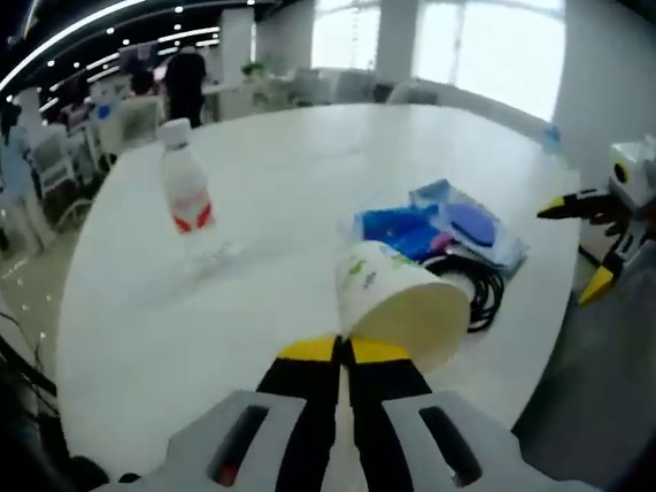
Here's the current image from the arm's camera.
Ranking the plastic bottle at pixel (x=187, y=190) and the paper cup at pixel (x=400, y=301) by depth, the farther comes out as the plastic bottle.
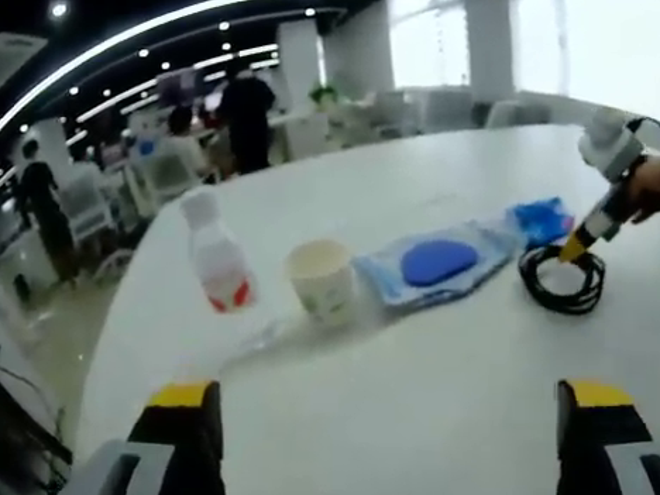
Ranking the white table at pixel (x=404, y=491) and the blue wipes pack at pixel (x=539, y=220) by depth, the farther comes out as the blue wipes pack.
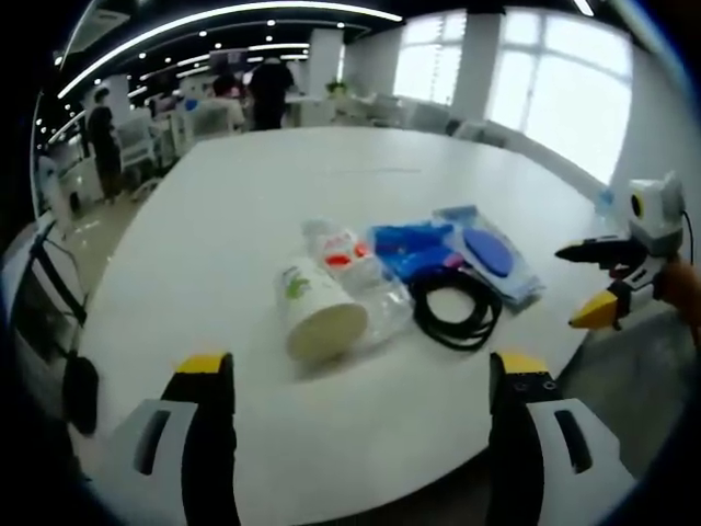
Ranking the white round tabletop at pixel (x=219, y=219) and the paper cup at pixel (x=315, y=316) by depth, the farther comes out as the white round tabletop.
